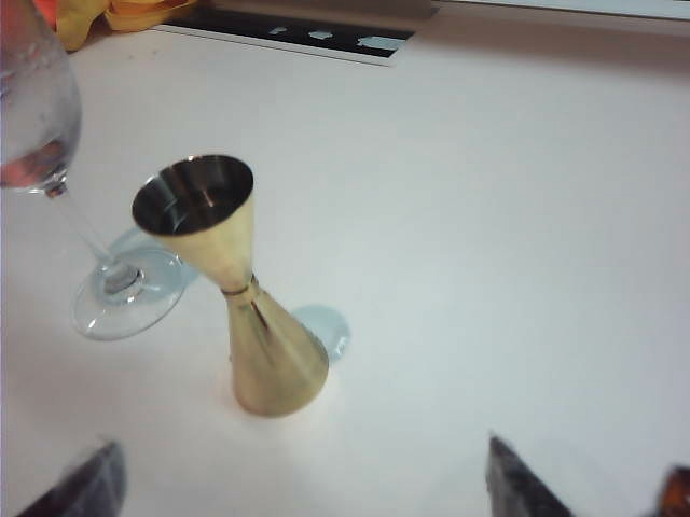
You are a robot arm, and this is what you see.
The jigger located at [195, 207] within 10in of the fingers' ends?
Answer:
Yes
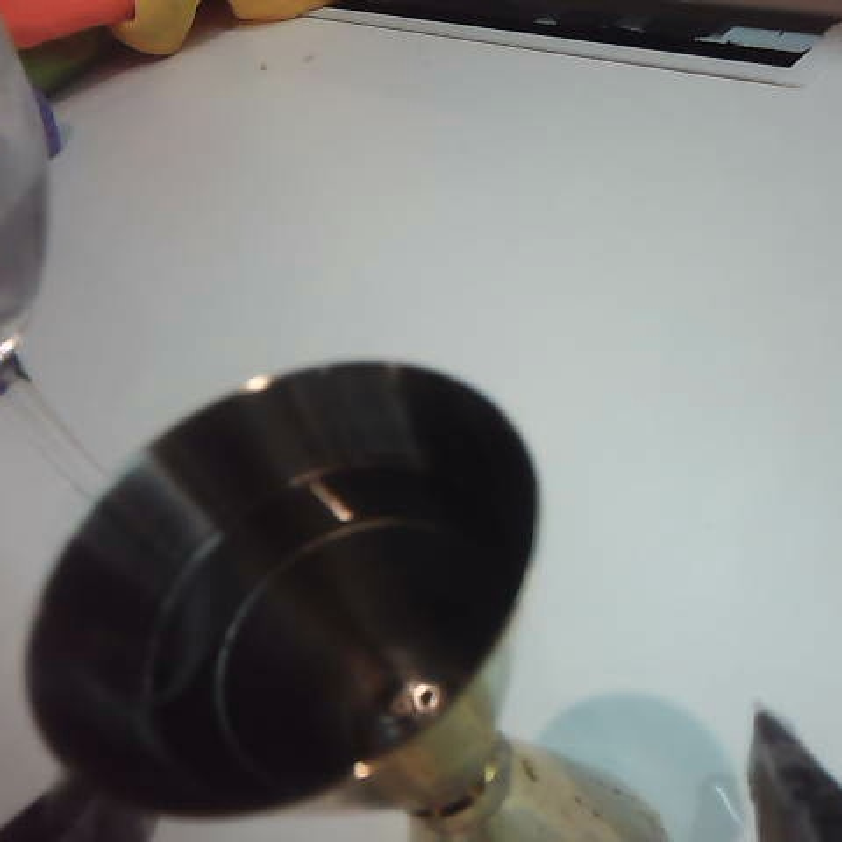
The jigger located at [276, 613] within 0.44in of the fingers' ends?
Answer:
No
